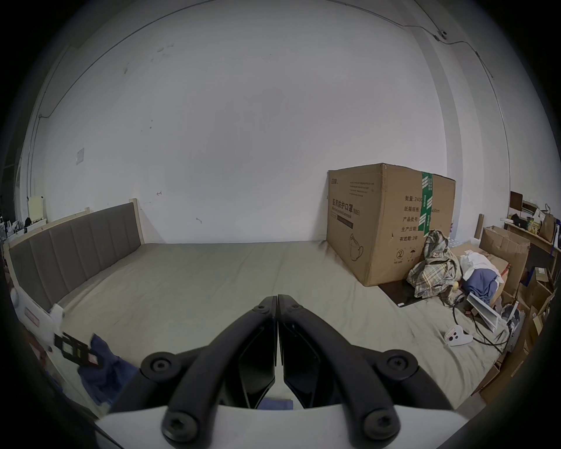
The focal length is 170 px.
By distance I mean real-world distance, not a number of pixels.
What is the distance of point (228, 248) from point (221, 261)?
0.592 ft

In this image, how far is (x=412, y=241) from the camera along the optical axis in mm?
564

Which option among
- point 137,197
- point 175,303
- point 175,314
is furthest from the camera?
point 137,197

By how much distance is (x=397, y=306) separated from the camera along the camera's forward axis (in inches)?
18.05

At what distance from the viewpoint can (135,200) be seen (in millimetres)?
1007

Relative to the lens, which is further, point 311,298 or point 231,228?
point 231,228

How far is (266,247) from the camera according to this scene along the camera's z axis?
1.044 m

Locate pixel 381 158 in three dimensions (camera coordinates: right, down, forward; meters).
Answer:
(0.762, -0.506, 1.048)

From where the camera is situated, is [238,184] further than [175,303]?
Yes

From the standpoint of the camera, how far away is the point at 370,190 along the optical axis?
584 millimetres

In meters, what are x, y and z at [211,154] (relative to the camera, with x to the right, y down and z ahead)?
(-0.464, -0.474, 0.998)

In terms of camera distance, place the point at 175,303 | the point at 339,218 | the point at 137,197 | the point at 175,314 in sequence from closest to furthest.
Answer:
1. the point at 175,314
2. the point at 175,303
3. the point at 339,218
4. the point at 137,197

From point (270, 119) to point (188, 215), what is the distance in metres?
0.884

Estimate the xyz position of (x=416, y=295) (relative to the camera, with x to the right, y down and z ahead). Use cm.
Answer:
(53.4, 27.8, 47.0)

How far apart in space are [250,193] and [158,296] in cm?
81.3

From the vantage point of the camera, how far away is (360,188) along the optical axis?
0.667 metres

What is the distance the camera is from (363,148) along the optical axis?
3.374 feet

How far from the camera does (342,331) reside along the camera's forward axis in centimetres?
40.3

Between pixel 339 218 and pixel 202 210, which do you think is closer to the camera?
pixel 339 218

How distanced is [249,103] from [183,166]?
63.7 centimetres

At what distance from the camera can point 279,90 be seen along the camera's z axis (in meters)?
0.902

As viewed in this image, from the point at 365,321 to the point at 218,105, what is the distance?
141.5 centimetres

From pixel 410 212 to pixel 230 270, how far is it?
0.839 meters
